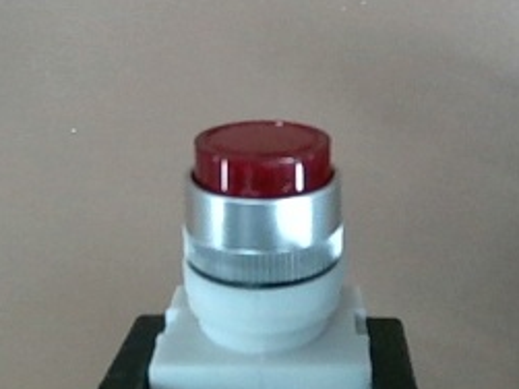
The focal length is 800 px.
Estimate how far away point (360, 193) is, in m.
0.39
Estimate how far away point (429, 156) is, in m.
0.39
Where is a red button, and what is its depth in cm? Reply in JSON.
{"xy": [253, 160], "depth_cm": 12.9}
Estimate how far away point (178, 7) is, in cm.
36.7
